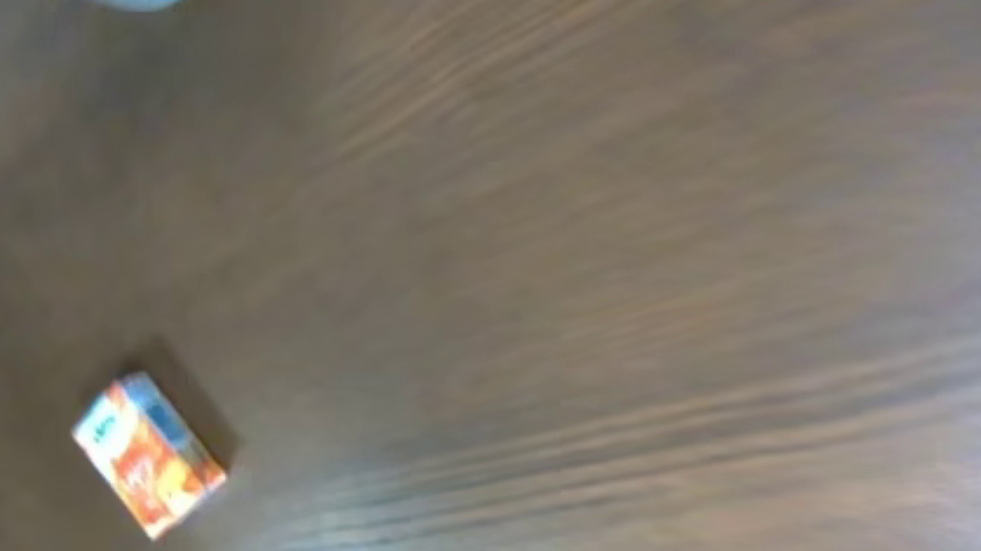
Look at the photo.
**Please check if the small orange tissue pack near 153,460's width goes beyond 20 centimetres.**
no

